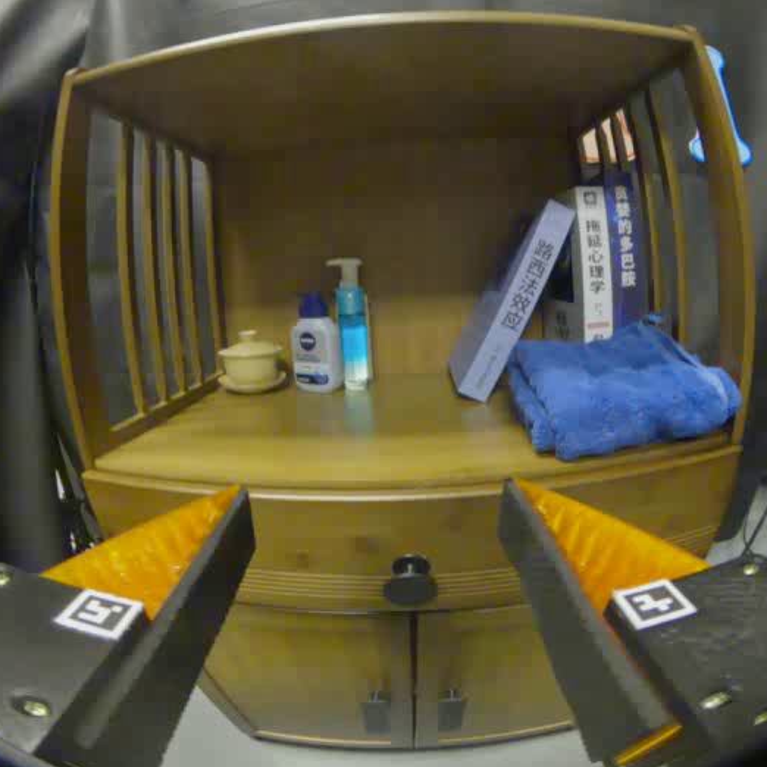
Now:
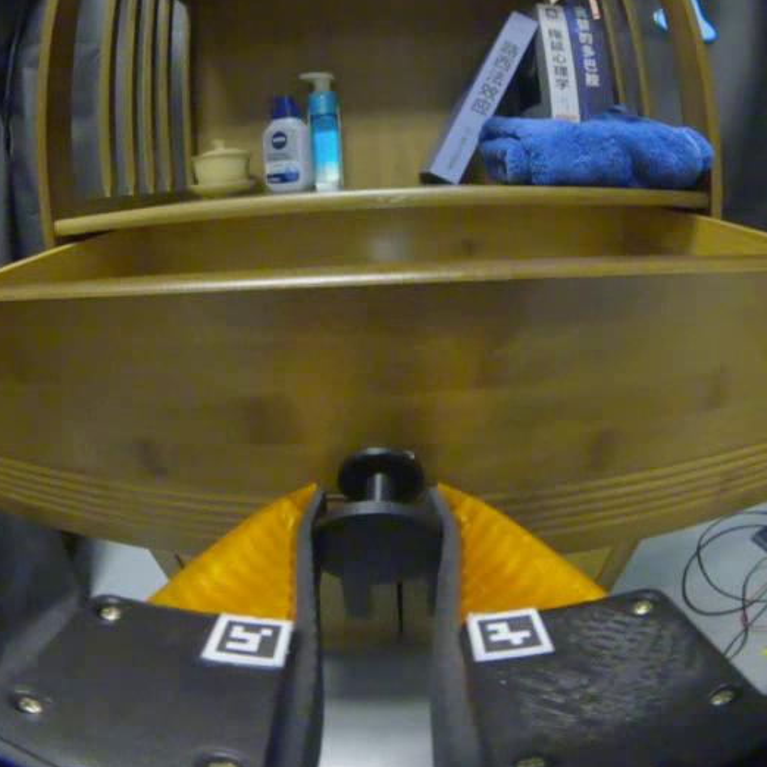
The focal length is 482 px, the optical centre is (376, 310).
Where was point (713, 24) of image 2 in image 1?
[748, 141]
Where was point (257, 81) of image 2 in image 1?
[284, 255]
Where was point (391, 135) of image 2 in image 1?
[420, 323]
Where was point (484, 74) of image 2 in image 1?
[517, 280]
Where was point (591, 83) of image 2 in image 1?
[626, 282]
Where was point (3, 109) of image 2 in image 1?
[27, 256]
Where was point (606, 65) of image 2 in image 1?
[643, 253]
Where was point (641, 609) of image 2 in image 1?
on the gripper
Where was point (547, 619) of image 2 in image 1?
on the gripper
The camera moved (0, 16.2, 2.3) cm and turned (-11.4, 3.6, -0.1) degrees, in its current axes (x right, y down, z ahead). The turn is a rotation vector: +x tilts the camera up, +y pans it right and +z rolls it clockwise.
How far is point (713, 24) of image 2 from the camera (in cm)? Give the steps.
Same point in image 1: (748, 141)
Lens distortion: too large to triangulate
Estimated depth ≈ 57.8 cm
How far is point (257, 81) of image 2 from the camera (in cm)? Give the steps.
Same point in image 1: (284, 255)
Lens distortion: too large to triangulate
Estimated depth ≈ 62.0 cm
